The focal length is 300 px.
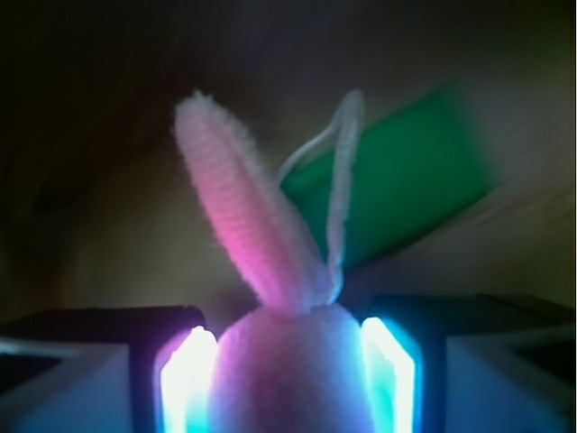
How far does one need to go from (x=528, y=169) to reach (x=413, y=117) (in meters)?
0.033

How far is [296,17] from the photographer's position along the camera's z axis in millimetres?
89

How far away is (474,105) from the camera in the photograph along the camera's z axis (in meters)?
0.076

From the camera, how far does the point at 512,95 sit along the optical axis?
0.073m

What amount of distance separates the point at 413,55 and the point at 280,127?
1.67 inches

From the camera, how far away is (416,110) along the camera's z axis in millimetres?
80

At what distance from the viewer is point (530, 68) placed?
72mm

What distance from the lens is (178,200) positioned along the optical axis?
0.101m

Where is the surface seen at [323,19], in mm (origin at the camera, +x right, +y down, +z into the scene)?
(15, -61, 87)

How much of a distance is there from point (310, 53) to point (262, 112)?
0.074 ft

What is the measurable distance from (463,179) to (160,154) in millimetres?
95

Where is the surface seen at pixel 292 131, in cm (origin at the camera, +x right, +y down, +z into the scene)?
(0.6, -2.7, 9.0)

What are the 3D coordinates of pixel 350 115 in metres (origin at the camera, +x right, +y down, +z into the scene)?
(0.022, -0.030, 0.085)

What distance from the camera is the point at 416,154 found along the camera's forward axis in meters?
0.080

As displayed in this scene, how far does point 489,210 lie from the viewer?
7.6cm

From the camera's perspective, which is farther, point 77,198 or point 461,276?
point 77,198

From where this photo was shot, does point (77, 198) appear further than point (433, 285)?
Yes

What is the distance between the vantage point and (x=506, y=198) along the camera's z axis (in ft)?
0.244

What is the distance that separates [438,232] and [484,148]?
0.083 feet

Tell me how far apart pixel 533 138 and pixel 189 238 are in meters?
0.104
